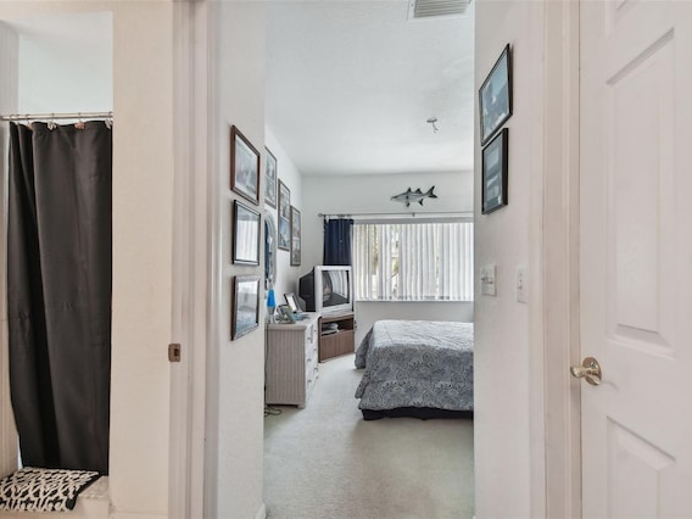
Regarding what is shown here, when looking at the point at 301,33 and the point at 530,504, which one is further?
the point at 301,33

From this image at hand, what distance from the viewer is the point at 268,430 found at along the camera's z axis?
2661mm

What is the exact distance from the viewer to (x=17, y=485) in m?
1.38

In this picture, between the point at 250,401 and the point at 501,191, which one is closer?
the point at 501,191

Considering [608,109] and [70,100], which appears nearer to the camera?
[608,109]

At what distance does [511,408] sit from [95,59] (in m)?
2.33

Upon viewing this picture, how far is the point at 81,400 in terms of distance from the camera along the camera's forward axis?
147 cm

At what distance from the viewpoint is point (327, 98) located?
2946 mm

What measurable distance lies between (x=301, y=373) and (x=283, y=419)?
40cm

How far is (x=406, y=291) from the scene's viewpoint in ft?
17.0

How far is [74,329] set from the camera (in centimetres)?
147

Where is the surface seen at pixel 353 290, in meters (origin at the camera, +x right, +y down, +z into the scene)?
(0.11, 0.45, 5.13)

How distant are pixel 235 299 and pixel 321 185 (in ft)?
13.6

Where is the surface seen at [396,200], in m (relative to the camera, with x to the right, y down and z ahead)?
(0.74, -0.87, 5.24)

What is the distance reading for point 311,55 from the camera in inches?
92.2

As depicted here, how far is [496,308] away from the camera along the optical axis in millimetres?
1387

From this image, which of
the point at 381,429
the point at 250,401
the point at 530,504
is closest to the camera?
the point at 530,504

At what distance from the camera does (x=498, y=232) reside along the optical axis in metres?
1.37

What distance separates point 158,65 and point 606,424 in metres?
1.84

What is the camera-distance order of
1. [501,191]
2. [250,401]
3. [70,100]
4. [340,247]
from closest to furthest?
[501,191]
[250,401]
[70,100]
[340,247]

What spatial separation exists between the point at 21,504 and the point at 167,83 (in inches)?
66.8

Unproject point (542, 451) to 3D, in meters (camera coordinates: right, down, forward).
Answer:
(0.55, 0.54, 1.00)

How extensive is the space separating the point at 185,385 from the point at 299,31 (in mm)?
2014
